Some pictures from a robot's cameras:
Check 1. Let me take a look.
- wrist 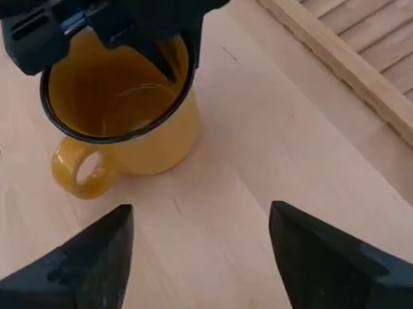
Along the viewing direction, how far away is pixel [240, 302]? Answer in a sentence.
By my estimate, pixel [240, 302] is 25.0 cm from the camera.
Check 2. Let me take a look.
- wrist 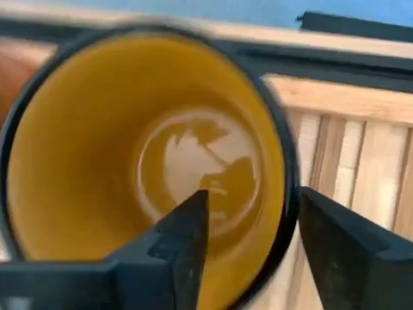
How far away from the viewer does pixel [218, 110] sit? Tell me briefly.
Pixel [218, 110] lies at roughly 15.7 cm from the camera.
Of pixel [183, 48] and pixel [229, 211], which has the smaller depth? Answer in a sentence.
Between pixel [183, 48] and pixel [229, 211], the lens is nearest to pixel [183, 48].
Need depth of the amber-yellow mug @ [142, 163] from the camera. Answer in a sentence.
Along the camera's viewing axis, the amber-yellow mug @ [142, 163] is 17.2 cm out.
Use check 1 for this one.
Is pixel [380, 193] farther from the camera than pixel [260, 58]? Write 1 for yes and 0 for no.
0
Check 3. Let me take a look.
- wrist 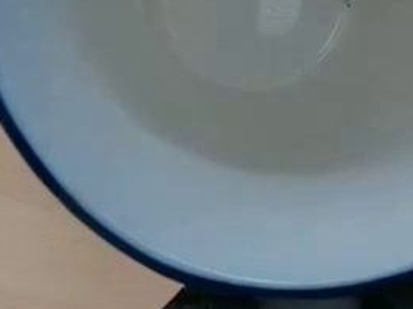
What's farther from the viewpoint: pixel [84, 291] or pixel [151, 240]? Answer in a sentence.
Checking pixel [84, 291] against pixel [151, 240], the farther from the camera turns out to be pixel [84, 291].
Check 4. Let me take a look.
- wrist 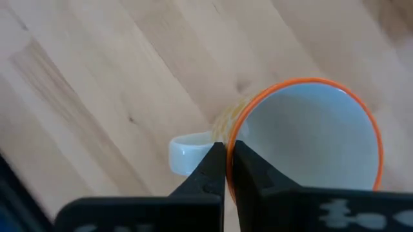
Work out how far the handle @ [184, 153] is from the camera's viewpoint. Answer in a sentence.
By my estimate, the handle @ [184, 153] is 11.7 cm from the camera.
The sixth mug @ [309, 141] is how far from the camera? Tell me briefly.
The sixth mug @ [309, 141] is at a depth of 14.0 cm.
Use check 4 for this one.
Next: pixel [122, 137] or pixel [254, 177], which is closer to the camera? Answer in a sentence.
Between pixel [254, 177] and pixel [122, 137], the nearer to the camera turns out to be pixel [254, 177].
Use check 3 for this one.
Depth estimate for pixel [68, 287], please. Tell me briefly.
The z-distance from the camera to pixel [68, 287] is 21.3 cm.
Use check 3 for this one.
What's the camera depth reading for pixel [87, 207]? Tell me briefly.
The camera sees pixel [87, 207] at a depth of 7.6 cm.
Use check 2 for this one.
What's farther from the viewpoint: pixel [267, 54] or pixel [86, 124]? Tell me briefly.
For pixel [267, 54] versus pixel [86, 124], the deeper object is pixel [267, 54].
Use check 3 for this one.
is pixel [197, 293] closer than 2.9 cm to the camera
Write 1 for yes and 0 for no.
0
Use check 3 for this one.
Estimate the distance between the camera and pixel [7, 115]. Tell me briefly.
The picture puts pixel [7, 115] at a depth of 7.4 cm.
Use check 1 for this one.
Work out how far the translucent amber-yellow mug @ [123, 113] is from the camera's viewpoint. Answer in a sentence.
In camera coordinates, the translucent amber-yellow mug @ [123, 113] has a depth of 30.0 cm.
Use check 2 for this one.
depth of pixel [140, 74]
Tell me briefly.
Looking through the camera, pixel [140, 74] is about 12.7 cm away.
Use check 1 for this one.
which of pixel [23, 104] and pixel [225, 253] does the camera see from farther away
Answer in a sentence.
In terms of distance to the camera, between pixel [23, 104] and pixel [225, 253] the larger belongs to pixel [23, 104].
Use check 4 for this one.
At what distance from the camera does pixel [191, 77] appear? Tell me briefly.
Pixel [191, 77] appears at a camera distance of 23.0 cm.
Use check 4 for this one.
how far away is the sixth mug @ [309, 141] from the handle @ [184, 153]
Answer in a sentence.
A straight line from the handle @ [184, 153] to the sixth mug @ [309, 141] would be 8.5 cm long.
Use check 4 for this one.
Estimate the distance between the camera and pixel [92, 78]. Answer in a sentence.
By my estimate, pixel [92, 78] is 22.5 cm from the camera.
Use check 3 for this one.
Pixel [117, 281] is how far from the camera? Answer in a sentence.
The estimated depth of pixel [117, 281] from the camera is 21.2 cm.
